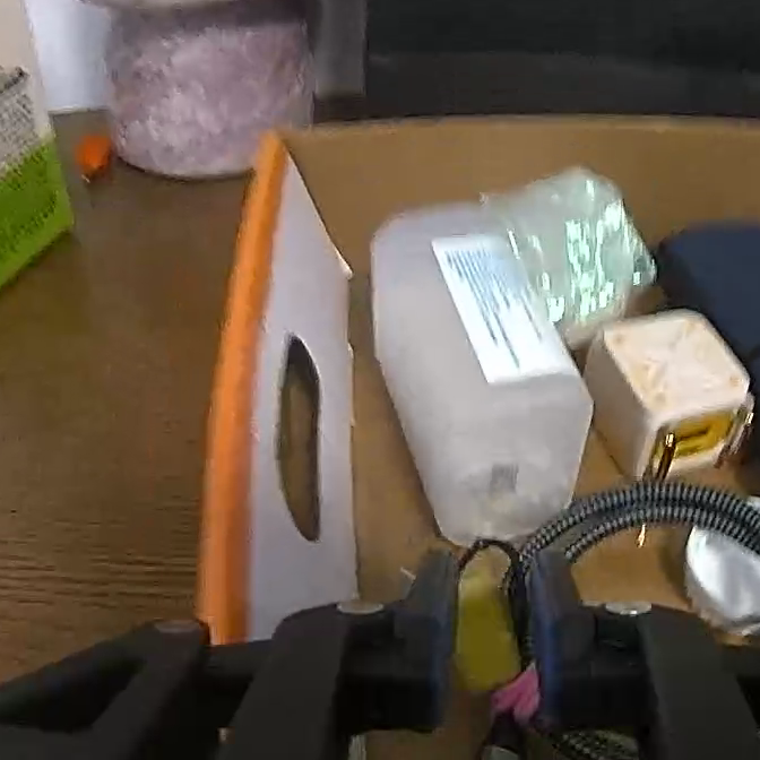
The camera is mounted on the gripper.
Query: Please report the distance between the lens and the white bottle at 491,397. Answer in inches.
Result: 8.1 in
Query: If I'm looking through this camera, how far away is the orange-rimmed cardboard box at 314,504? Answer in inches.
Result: 8.5 in
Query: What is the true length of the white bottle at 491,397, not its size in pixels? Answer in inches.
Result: 3.9 in
